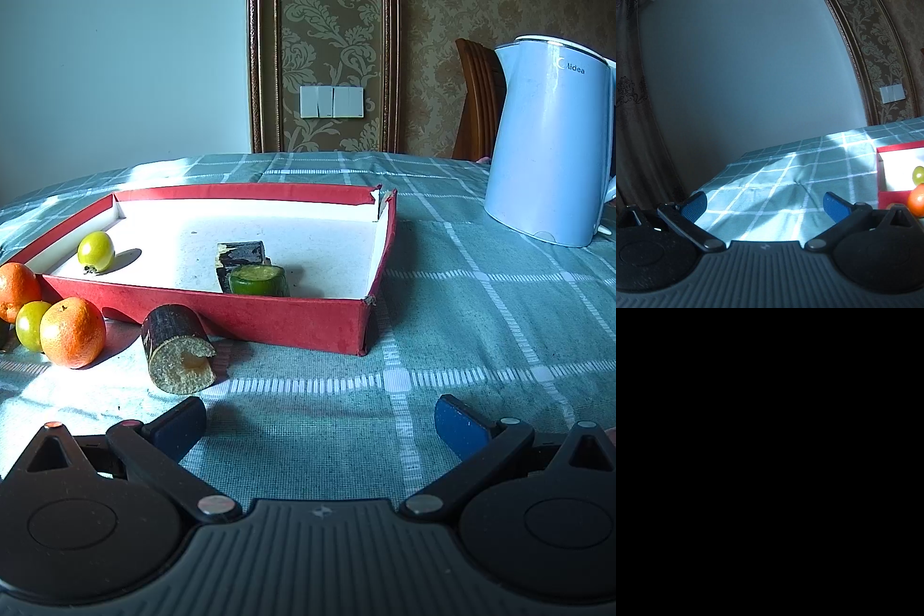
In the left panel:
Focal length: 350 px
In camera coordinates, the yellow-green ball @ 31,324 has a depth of 6.9 inches.
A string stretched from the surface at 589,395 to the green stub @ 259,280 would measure 7.7 inches.
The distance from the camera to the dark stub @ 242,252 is 8.4 inches.
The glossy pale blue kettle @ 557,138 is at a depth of 10.5 inches.
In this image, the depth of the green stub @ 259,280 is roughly 7.3 inches.
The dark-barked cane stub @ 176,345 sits 6.0 inches from the camera.
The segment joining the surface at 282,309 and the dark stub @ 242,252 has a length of 2.4 inches.
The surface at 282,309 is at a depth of 6.8 inches.
